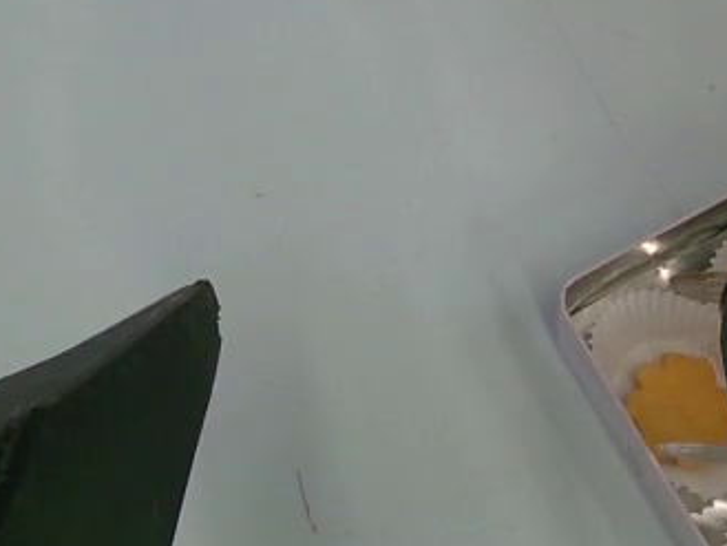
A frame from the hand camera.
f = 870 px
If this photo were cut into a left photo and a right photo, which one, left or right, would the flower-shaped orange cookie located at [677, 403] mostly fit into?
Right.
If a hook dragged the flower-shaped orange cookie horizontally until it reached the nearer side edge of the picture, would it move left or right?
Right.
